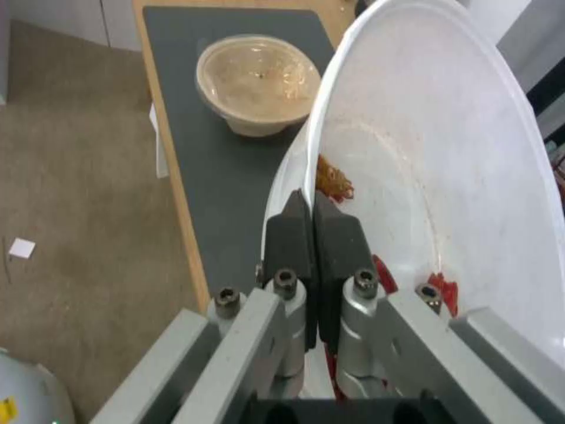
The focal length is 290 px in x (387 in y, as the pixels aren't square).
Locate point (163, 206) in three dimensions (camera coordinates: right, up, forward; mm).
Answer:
(-525, 18, 1244)

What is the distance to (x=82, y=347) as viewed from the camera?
98.2 centimetres

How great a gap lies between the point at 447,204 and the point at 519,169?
5.1 centimetres

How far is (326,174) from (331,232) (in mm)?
100

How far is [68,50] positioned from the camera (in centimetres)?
138.9

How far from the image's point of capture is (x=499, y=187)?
0.22m

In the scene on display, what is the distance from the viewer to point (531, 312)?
204mm

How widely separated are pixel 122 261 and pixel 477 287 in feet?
3.92

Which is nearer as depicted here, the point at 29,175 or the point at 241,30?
the point at 241,30

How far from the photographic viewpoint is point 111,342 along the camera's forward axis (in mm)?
1011

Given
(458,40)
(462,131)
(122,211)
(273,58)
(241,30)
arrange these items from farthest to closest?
(122,211), (241,30), (273,58), (462,131), (458,40)

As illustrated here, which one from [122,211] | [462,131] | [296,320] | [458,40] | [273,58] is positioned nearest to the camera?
[296,320]

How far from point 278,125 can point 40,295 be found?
1.07 m

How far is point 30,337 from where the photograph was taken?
3.113 ft

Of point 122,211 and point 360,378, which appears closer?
point 360,378

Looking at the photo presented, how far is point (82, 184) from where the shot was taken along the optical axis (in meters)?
1.18

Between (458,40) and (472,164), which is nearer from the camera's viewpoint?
(458,40)

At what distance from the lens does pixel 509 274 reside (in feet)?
0.70

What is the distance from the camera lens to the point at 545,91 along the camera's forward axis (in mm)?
660

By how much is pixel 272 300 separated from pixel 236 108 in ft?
1.48

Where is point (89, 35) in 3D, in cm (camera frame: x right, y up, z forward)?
(-98.1, 67.2, 142.3)

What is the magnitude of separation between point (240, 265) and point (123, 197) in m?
1.02

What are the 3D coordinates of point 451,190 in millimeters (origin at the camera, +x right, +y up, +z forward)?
(138, 14, 234)
